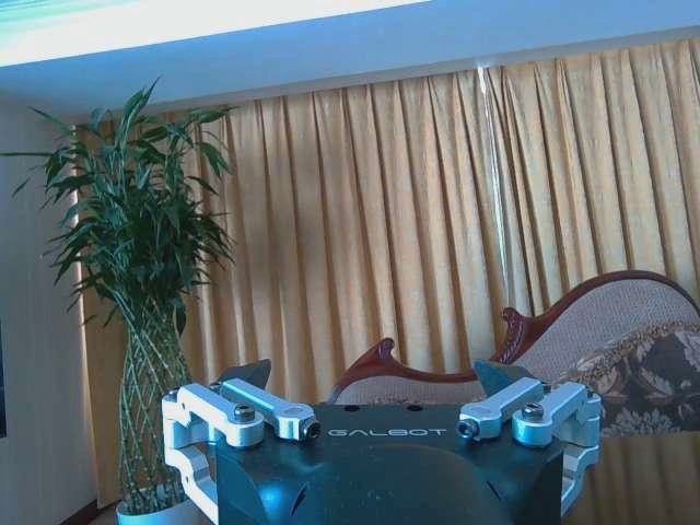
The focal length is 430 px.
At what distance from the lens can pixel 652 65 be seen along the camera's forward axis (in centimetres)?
249.8

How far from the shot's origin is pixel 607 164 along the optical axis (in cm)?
247.9

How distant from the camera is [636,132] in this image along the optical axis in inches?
97.39

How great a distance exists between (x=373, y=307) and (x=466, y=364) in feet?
1.997

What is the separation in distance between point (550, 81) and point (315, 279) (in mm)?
1822

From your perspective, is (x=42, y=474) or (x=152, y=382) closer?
(x=152, y=382)

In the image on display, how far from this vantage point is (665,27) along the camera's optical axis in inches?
85.92

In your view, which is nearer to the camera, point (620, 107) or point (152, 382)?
point (152, 382)

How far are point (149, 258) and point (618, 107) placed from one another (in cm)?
266.2

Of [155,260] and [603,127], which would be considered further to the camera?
[603,127]

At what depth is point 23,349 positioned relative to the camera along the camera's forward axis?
215.2 cm

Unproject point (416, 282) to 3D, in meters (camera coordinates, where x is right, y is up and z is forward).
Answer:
(0.367, -0.084, 2.470)

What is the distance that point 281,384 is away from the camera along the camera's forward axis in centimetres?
252.8

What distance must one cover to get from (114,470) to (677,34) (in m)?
4.042

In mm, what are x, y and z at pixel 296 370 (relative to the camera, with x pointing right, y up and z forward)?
(-323, -599, 2528)

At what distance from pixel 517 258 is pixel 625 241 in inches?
24.74

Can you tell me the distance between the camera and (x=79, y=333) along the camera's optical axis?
2.536m

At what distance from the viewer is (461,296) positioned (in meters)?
2.462

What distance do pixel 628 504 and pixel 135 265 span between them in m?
1.797

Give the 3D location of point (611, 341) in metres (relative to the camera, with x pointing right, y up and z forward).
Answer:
(1.034, -0.293, 1.701)

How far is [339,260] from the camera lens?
99.67 inches
